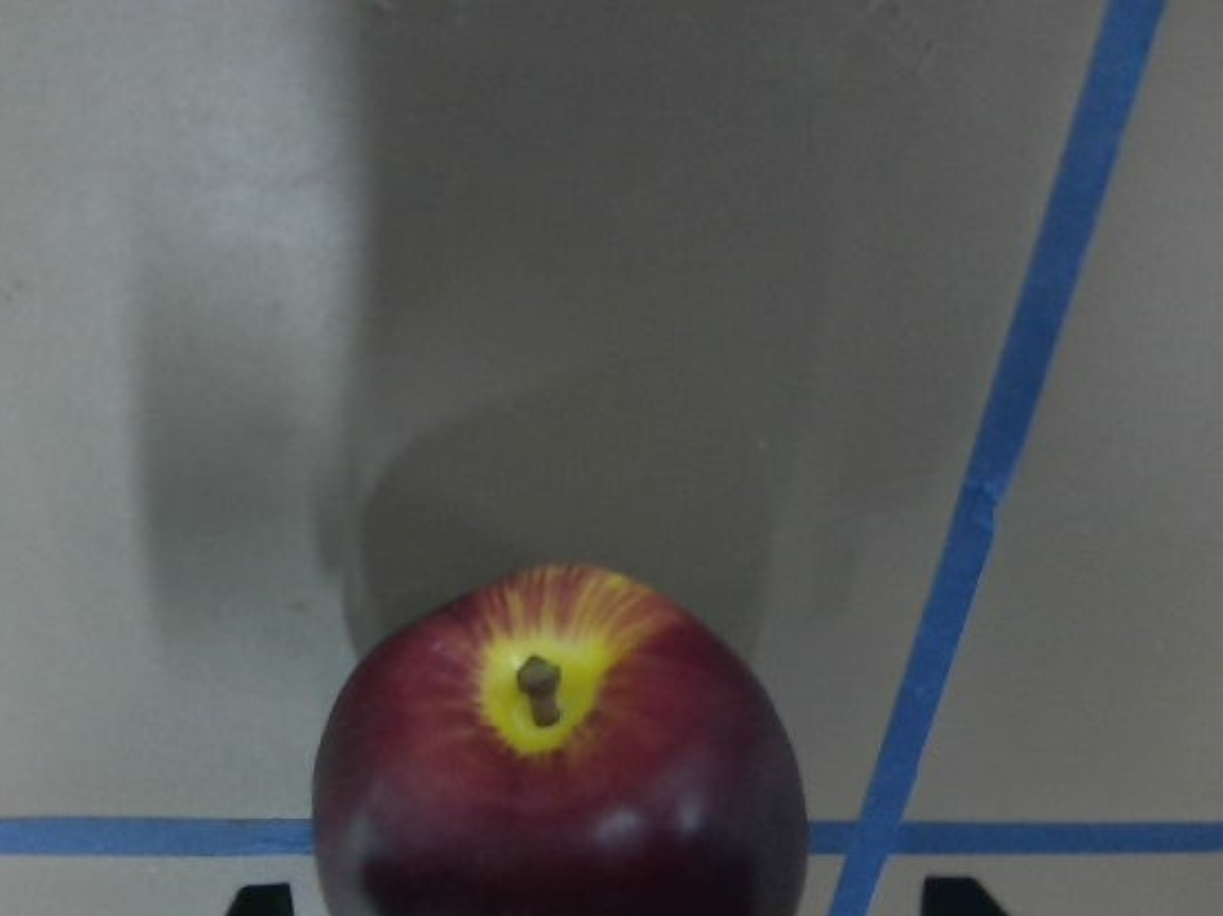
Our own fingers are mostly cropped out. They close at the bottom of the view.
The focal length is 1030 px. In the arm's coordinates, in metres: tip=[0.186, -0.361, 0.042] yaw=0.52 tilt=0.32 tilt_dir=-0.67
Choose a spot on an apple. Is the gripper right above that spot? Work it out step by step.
Apple: pixel (562, 802)
Spot straight below the gripper: (600, 903)
Gap right in the image ≈ -0.008 m
Gap up in the image ≈ 0.029 m
Image right, in the arm's axes = (cos(yaw), sin(yaw)) = (cos(0.52), sin(0.52)) = (0.868, 0.497)
Image up, in the arm's axes = (-sin(yaw), cos(yaw)) = (-0.497, 0.868)
Move = gap right * image right + gap up * image up = -0.008 * (0.868, 0.497) + 0.029 * (-0.497, 0.868) = (-0.021, 0.021) m
New position = tip + move = (0.186, -0.361) + (-0.021, 0.021) = (0.165, -0.340) m
Distance to move = sqrt((-0.021)^2 + 0.021^2) = 0.030 m
Lined up (within 0.02 m)? 0.030 >= 0.02, so no
